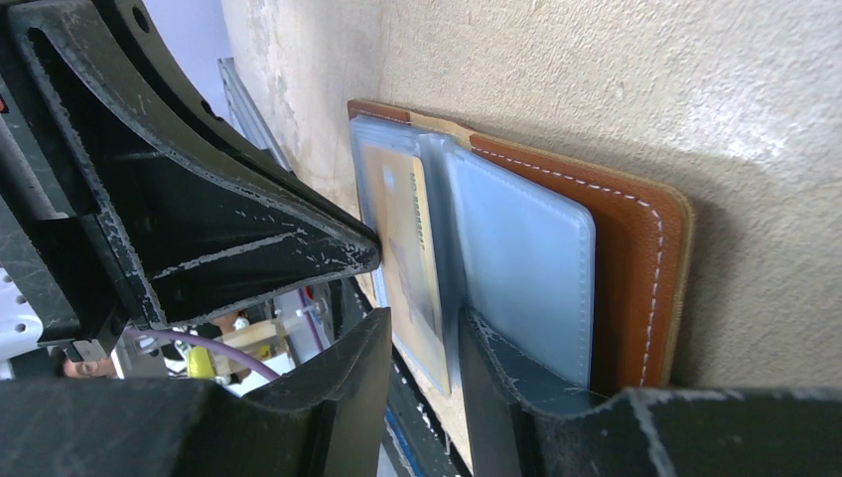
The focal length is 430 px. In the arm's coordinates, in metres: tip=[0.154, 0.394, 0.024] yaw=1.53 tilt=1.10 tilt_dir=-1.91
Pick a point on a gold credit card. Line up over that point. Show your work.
Gold credit card: at (393, 169)
Where the gripper would land: (430, 318)
Gap right in the picture ≈ -0.023 m
Gap up in the picture ≈ 0.046 m
Picture right, in the arm's axes = (cos(yaw), sin(yaw)) = (cos(1.53), sin(1.53)) = (0.041, 0.999)
Picture up, in the arm's axes = (-sin(yaw), cos(yaw)) = (-0.999, 0.041)
Move = gap right · picture right + gap up · picture up = -0.023 · (0.041, 0.999) + 0.046 · (-0.999, 0.041) = (-0.047, -0.021) m
New position = tip + move = (0.154, 0.394) + (-0.047, -0.021) = (0.107, 0.373) m
Length of the move = √((-0.047)² + (-0.021)²) = 0.051 m
Lined up before moving (within 0.02 m)? 0.051 ≥ 0.02, so no
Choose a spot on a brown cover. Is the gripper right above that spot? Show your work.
Brown cover: at (641, 213)
Where the gripper would land: (430, 318)
Gap right in the picture ≈ 0.061 m
Gap up in the picture ≈ 0.067 m
Picture right, in the arm's axes = (cos(yaw), sin(yaw)) = (cos(1.53), sin(1.53)) = (0.041, 0.999)
Picture up, in the arm's axes = (-sin(yaw), cos(yaw)) = (-0.999, 0.041)
Move = gap right · picture right + gap up · picture up = 0.061 · (0.041, 0.999) + 0.067 · (-0.999, 0.041) = (-0.064, 0.064) m
New position = tip + move = (0.154, 0.394) + (-0.064, 0.064) = (0.090, 0.458) m
Length of the move = √((-0.064)² + 0.064²) = 0.091 m
Lined up (within 0.02 m)? 0.091 ≥ 0.02, so no
